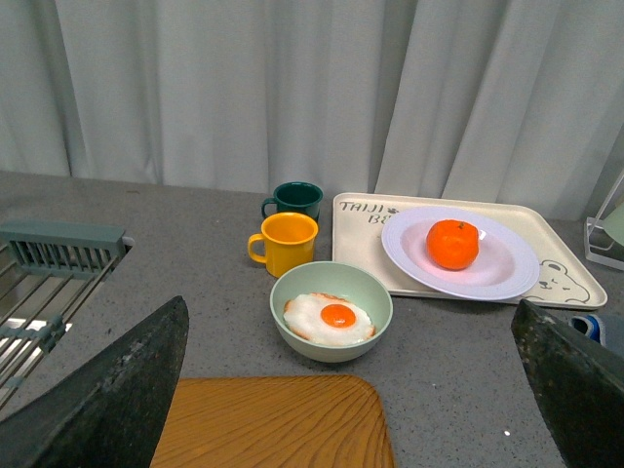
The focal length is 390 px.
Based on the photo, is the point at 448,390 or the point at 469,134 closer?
the point at 448,390

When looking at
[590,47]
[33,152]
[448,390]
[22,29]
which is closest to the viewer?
[448,390]

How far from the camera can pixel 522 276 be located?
1.804 feet

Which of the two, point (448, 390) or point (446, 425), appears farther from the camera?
point (448, 390)

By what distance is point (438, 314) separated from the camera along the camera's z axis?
1.649 ft

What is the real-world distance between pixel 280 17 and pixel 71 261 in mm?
511

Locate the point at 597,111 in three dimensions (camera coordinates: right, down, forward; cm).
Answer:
(45.6, -20.4, 61.4)

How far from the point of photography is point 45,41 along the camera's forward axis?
65.2 cm

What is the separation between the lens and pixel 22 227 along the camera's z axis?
0.610 metres

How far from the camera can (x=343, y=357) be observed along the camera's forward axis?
1.297ft

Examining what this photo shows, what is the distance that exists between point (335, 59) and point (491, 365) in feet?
1.594

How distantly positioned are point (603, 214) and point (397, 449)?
598 mm

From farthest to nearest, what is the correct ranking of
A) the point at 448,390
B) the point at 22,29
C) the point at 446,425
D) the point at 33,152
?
1. the point at 33,152
2. the point at 22,29
3. the point at 448,390
4. the point at 446,425

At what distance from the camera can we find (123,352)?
0.075 m

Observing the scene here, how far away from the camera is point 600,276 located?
59.5cm

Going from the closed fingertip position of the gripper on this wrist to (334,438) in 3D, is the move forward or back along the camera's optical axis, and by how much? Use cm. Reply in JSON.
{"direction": "forward", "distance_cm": 24.1}

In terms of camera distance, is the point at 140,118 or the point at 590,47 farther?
the point at 140,118

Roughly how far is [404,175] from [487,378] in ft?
1.302

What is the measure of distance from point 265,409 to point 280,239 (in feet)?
0.815

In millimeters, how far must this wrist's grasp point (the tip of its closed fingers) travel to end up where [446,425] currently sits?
333

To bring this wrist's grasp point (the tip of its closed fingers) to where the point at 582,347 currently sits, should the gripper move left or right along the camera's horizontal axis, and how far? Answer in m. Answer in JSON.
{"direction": "right", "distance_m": 0.045}

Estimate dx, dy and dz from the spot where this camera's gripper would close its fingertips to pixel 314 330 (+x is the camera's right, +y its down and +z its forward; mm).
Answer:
(-7, 82, 330)

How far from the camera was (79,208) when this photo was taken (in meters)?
0.688

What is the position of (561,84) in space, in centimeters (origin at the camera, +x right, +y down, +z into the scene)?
(39.0, -24.3, 60.2)

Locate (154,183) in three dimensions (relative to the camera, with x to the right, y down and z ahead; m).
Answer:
(-0.314, -0.112, 0.778)

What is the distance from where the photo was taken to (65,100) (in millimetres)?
706

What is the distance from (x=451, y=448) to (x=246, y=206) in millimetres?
509
